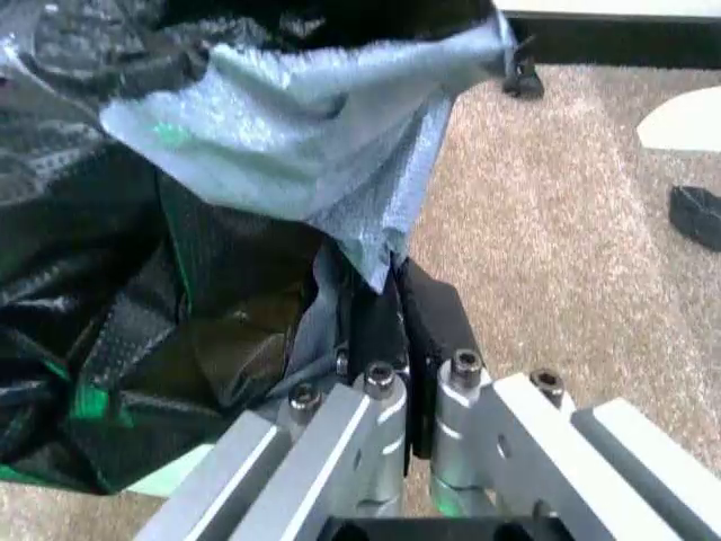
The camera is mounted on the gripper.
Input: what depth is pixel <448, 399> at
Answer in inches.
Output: Around 3.4 in
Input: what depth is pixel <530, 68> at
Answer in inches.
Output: Around 18.1 in
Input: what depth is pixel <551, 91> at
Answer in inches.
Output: Around 18.7 in
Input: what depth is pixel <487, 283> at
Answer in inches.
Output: Around 14.4 in
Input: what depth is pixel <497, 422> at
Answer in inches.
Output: Around 3.0 in
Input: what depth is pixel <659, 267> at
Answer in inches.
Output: Around 14.7 in
